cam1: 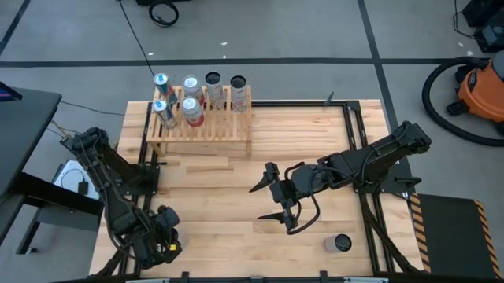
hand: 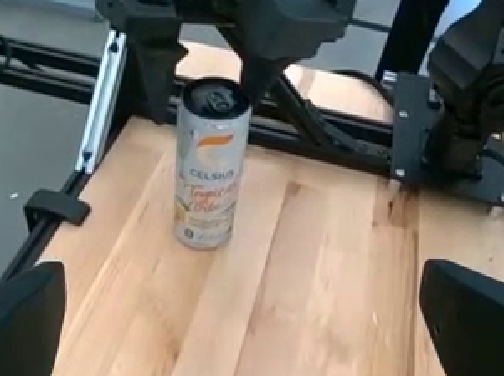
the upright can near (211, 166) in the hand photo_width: 2.2 inches.
